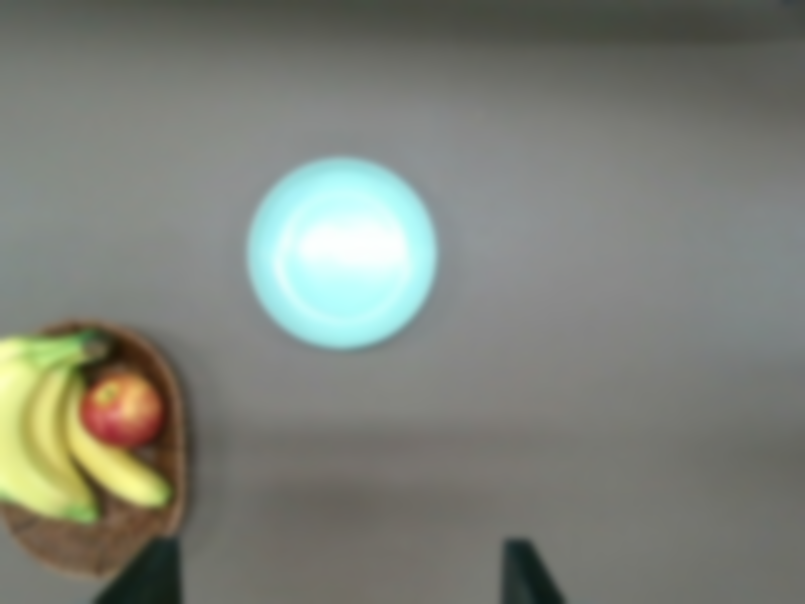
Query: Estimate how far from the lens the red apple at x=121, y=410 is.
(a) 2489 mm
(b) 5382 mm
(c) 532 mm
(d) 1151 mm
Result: c
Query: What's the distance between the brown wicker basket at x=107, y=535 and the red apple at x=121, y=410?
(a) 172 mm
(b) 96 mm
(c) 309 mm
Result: a
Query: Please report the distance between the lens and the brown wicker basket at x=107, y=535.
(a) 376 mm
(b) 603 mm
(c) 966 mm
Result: b
